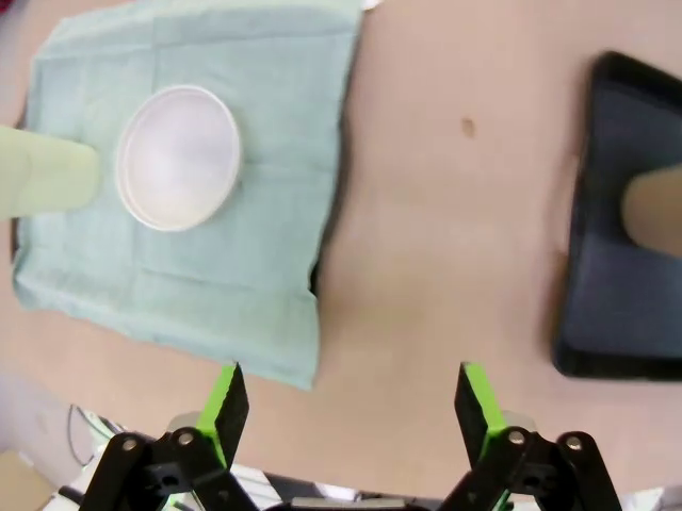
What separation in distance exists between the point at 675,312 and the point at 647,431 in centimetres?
13.8

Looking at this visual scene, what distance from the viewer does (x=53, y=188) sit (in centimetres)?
27.7

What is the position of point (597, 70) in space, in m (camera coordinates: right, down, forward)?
(0.207, -0.160, 0.242)

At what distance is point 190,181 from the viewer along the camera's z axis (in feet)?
1.008

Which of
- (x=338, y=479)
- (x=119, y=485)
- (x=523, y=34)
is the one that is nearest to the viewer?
(x=119, y=485)

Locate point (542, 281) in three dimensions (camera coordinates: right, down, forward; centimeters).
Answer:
(16.6, 1.5, 29.9)

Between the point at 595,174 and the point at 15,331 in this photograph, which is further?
the point at 15,331

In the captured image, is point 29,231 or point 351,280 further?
point 29,231

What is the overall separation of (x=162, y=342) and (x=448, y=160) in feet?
1.039

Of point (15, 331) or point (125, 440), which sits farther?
point (15, 331)

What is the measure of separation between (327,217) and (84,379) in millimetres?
360

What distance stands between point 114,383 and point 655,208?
0.546 meters

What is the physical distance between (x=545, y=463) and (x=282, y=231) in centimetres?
26.0

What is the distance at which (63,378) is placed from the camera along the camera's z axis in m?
0.386

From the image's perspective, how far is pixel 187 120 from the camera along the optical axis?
0.289 m

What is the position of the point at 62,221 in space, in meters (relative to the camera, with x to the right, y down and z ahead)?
(-0.318, -0.047, 0.349)

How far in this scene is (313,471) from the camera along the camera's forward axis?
1.156ft

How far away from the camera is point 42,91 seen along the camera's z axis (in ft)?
1.059

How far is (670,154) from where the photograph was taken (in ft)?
0.856

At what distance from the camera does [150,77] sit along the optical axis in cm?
31.1

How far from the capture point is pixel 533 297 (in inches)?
11.88

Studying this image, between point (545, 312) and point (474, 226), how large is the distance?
0.099m

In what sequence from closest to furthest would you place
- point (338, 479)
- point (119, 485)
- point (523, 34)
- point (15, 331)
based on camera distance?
point (119, 485), point (523, 34), point (338, 479), point (15, 331)
